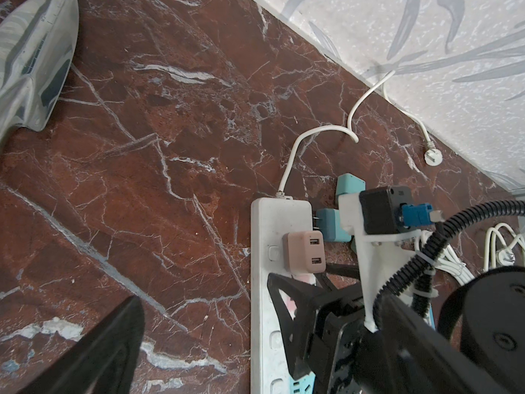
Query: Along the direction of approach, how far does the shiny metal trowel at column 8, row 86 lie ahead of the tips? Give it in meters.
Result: 0.179
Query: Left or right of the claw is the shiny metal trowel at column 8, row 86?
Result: left
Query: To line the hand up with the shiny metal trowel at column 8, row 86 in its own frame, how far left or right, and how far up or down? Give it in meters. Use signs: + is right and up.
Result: [-0.235, 0.043]
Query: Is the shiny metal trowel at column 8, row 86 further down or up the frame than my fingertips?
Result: up
